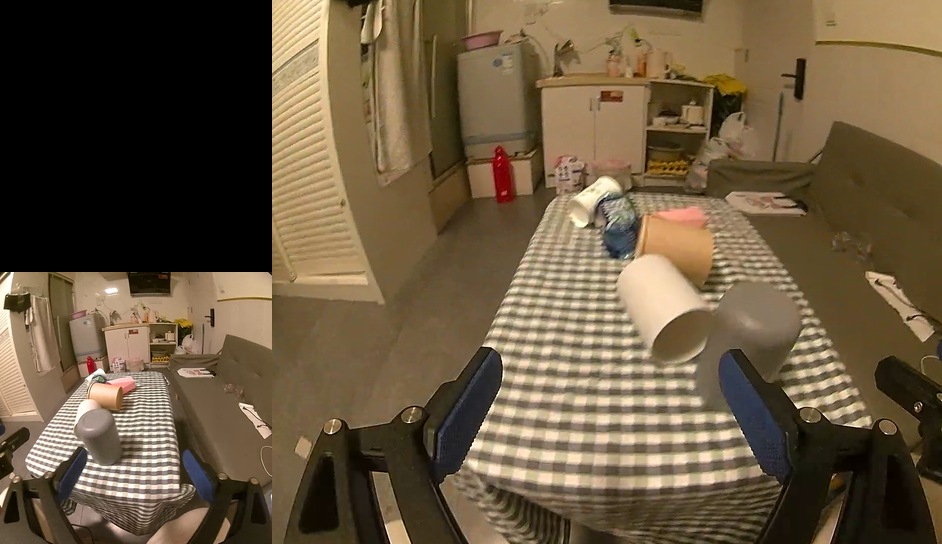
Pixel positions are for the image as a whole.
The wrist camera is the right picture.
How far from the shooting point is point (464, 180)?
1970 millimetres

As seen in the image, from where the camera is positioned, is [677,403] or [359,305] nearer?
[677,403]

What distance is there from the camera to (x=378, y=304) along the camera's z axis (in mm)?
1099

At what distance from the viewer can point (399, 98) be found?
94.8 cm

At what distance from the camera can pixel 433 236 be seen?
1546 mm

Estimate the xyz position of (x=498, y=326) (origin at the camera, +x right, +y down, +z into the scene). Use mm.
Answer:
(-122, 61, 328)

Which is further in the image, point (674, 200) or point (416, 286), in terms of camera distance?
point (416, 286)

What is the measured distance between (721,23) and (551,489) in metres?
2.900

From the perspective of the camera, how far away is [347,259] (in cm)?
99.7

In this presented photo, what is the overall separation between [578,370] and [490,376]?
0.191 meters

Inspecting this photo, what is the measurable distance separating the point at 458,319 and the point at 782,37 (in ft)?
7.816

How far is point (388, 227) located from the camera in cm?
112.2

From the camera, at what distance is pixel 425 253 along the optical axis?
4.757 ft

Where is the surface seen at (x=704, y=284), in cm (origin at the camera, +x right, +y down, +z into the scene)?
(12.9, 1.7, 39.6)

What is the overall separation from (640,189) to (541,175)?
2.495 feet

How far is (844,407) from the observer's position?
0.216 metres

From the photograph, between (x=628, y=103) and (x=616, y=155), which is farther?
(x=616, y=155)
